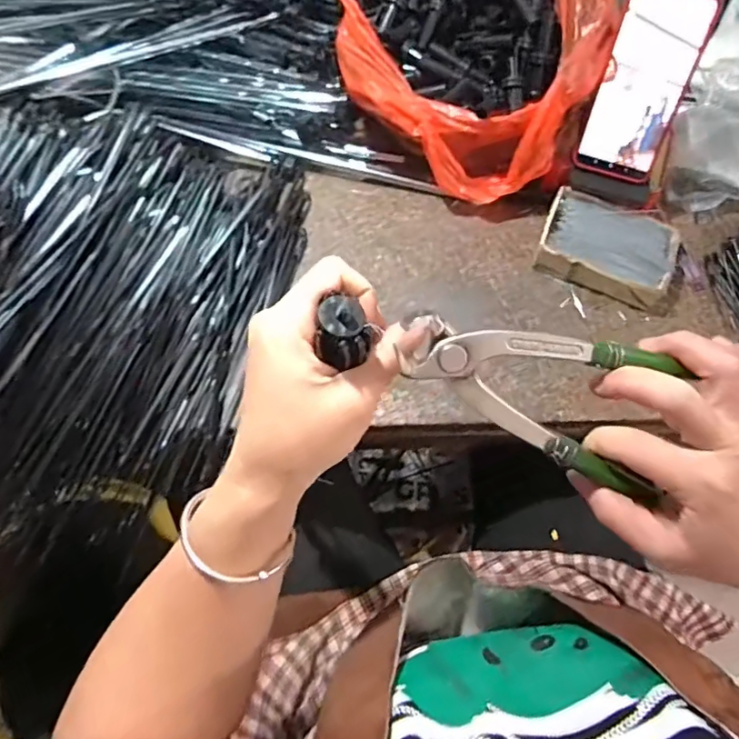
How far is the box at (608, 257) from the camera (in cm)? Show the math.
Endpoints: (543, 228), (676, 272)
Physical span ≈ 14.1 cm
Apparent span = √((676 − 543)² + (272 − 228)²) = 140 px
Focal length ≈ 550 px
Depth = focal length × physical span ÷ apparent span = 550 × 14.1 ÷ 140 = 55.4 cm
